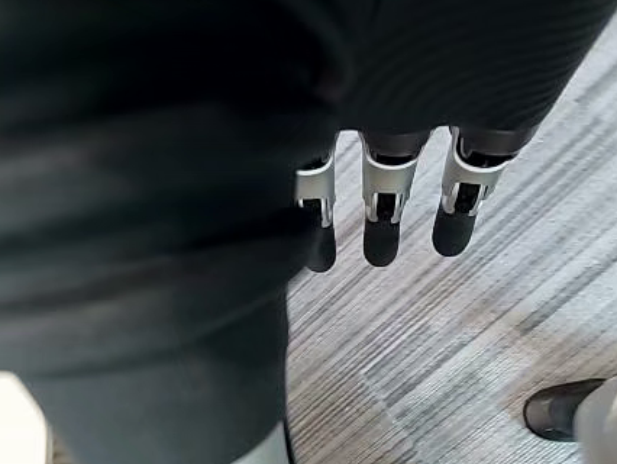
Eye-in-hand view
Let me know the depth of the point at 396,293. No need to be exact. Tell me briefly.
In this image, the depth of the point at 396,293 is roughly 60 centimeters.
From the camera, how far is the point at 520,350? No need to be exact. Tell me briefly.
The depth of the point at 520,350 is 51 centimeters.
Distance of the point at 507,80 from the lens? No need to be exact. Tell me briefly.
Measured from the camera, the point at 507,80 is 8 centimeters away.
